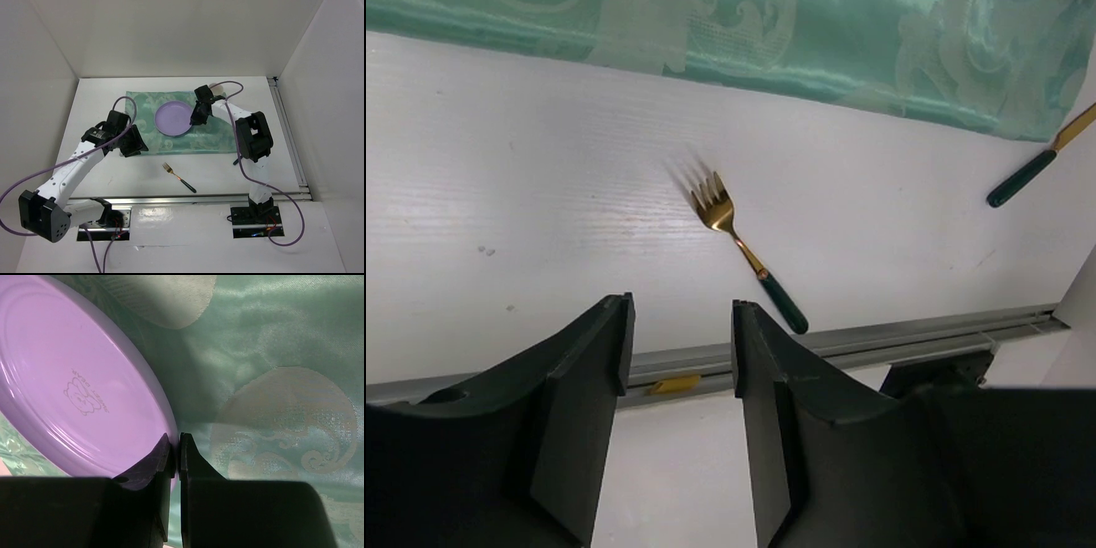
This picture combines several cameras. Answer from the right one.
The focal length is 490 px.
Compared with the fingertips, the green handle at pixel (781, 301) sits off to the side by 7.0 centimetres to the right.
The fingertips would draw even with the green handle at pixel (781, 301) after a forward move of 13.3 centimetres.
